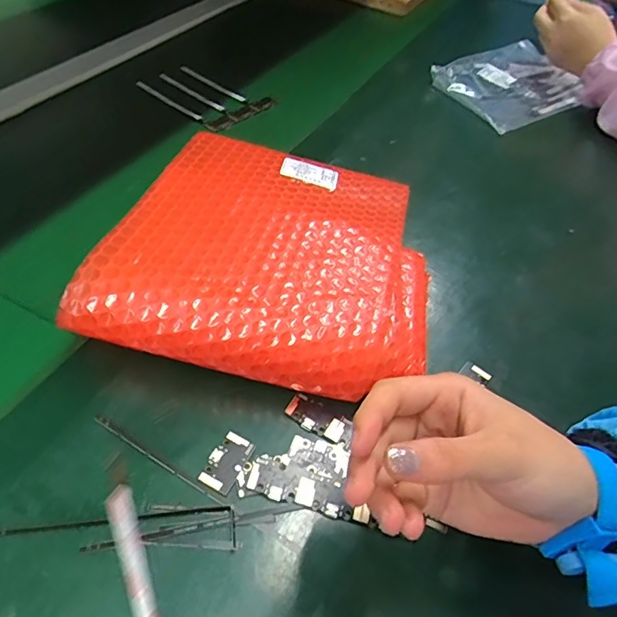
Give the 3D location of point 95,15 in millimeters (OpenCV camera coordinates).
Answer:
(-474, -651, 1065)

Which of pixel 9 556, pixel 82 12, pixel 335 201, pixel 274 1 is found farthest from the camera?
pixel 82 12

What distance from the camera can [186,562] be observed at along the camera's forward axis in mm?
268

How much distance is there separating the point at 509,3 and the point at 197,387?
80.6cm

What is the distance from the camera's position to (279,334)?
12.40 inches

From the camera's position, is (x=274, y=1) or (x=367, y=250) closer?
(x=367, y=250)

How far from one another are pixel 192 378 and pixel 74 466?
0.09 m

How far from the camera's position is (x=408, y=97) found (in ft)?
2.03

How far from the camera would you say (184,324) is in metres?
0.30

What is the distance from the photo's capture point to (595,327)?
0.42 metres

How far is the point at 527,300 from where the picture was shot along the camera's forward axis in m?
0.44

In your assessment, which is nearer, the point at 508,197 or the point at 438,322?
the point at 438,322

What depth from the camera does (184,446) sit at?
1.022 feet

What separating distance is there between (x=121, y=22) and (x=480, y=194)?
3.155 feet

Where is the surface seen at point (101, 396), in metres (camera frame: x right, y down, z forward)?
(-0.141, 0.060, 0.326)

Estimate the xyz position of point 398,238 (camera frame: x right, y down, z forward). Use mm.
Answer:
(75, -59, 403)

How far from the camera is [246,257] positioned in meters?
0.35

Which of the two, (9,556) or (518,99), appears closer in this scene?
(9,556)

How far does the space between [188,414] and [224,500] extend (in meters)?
0.07

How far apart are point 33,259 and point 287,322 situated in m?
0.25

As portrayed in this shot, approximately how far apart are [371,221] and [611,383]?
0.23 meters

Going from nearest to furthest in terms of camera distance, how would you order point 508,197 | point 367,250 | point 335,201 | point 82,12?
point 367,250
point 335,201
point 508,197
point 82,12

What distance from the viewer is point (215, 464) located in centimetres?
30.5
